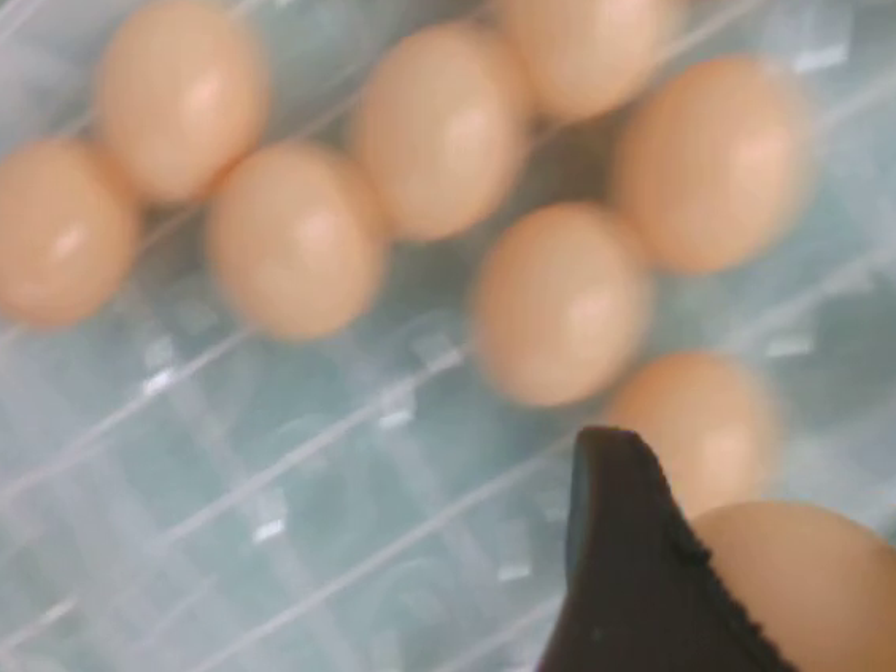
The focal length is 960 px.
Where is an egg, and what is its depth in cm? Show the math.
Location: (181, 83)
Opposite edges: (115, 156), (247, 29)
Size in pixels = √((247 - 115)² + (156 - 29)²) = 183 px
True size ≈ 5.0 cm
Depth = focal length × true size / size in pixels = 960 × 5.0 / 183 = 26.2 cm
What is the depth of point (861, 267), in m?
0.27
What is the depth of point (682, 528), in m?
0.09
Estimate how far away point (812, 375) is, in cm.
27.4
